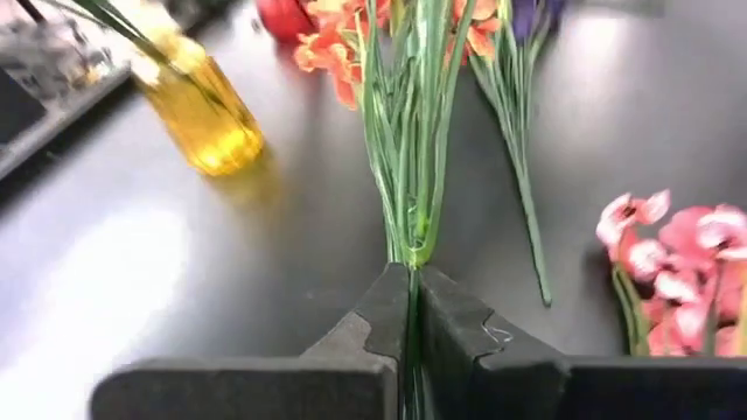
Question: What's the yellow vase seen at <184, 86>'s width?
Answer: I'd estimate 2.2 inches.

